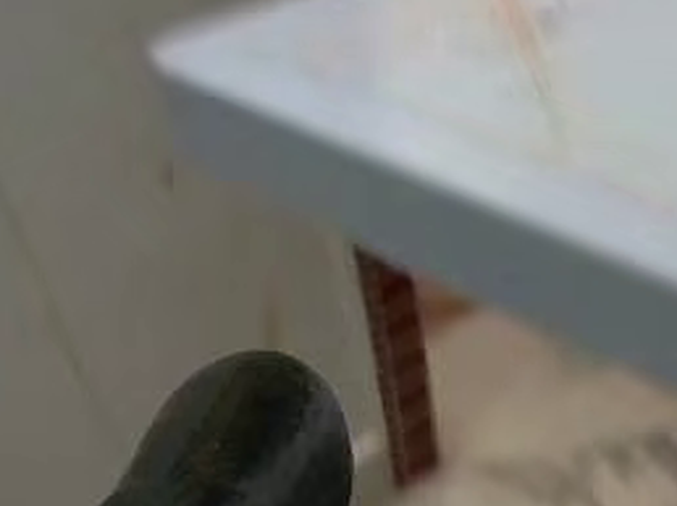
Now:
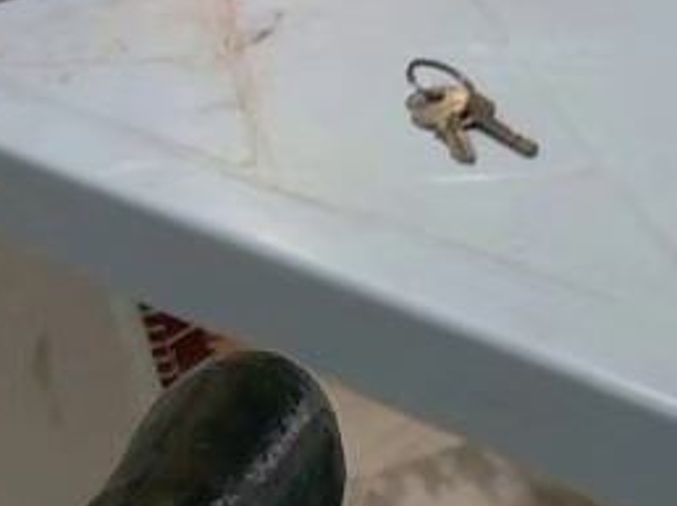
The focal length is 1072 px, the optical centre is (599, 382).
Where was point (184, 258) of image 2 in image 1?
[502, 250]
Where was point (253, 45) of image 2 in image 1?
[542, 34]
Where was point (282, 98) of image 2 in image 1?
[582, 88]
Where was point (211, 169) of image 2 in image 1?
[525, 160]
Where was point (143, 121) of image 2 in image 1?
[451, 110]
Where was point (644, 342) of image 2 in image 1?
out of view
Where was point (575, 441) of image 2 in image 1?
out of view
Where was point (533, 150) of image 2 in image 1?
out of view
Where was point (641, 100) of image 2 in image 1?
out of view
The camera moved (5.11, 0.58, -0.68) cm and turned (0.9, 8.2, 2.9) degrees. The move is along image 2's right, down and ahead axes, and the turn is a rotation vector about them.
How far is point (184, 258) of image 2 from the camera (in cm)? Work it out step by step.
Match in image 1: (502, 250)
Lens distortion: small
Corrected for the turn = (502, 250) rotated by (-0.9, -8.2, -2.9) degrees = (338, 273)
Disparity in x = 338 - 184 = 154 px
Pixels from centre = 338 - 599 = -261 px
Depth = (focal length * move right - pixels from centre * move ahead) / disparity = (1072 * 5.11 - (-261) * (-0.68)) / 154 = (5477.92 - 177.48) / 154 = 5300.44 / 154 = 34.4 cm
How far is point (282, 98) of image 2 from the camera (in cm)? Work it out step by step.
Match in image 1: (582, 88)
Lens distortion: small
Corrected for the turn = (582, 88) rotated by (-0.9, -8.2, -2.9) degrees = (413, 107)
Disparity in x = 413 - 282 = 131 px
Pixels from centre = 413 - 599 = -186 px
Depth = (focal length * move right - pixels from centre * move ahead) / disparity = (1072 * 5.11 - (-186) * (-0.68)) / 131 = (5477.92 - 126.48) / 131 = 5351.44 / 131 = 40.9 cm
